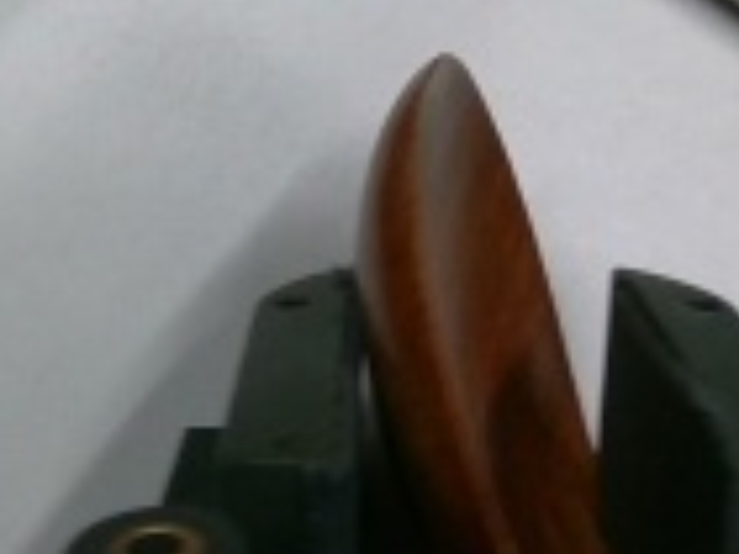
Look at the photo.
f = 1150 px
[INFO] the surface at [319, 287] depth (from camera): 95 mm
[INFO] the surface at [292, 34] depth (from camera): 138 mm
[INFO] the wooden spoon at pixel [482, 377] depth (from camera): 87 mm
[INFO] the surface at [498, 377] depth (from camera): 89 mm
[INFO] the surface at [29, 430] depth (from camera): 111 mm
